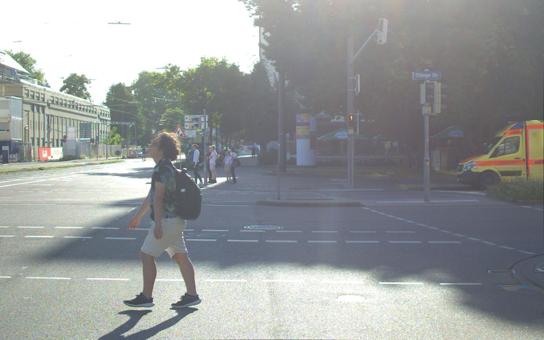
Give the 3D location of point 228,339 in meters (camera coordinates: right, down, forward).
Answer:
(-0.35, 1.44, 8.13)

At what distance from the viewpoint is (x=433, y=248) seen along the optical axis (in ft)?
51.9

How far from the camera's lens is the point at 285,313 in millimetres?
9489

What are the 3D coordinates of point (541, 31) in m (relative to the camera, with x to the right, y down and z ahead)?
(11.82, -5.85, 42.24)

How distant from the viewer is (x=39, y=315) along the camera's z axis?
917cm

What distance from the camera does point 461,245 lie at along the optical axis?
1631 centimetres

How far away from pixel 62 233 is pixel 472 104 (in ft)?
96.0

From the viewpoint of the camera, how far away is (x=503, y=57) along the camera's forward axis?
4226cm

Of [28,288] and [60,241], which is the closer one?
[28,288]

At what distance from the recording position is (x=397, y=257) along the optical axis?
14665 mm

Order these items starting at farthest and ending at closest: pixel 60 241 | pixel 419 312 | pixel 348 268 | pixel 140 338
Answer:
pixel 60 241 → pixel 348 268 → pixel 419 312 → pixel 140 338

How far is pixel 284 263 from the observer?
13449 millimetres

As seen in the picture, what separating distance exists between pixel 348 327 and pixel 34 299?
3383 mm

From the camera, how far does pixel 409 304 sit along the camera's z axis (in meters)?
10.2

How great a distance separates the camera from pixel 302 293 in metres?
10.8

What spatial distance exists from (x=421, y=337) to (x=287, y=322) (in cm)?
125

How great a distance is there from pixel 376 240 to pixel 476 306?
6761mm

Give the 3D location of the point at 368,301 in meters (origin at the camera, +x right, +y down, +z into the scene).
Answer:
(1.07, 1.44, 10.48)

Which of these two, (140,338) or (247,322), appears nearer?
(140,338)

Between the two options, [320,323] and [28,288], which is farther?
[28,288]

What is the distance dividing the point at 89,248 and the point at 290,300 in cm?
568

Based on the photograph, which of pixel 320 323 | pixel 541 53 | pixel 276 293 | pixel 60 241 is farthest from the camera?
pixel 541 53

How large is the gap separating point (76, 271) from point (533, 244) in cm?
808
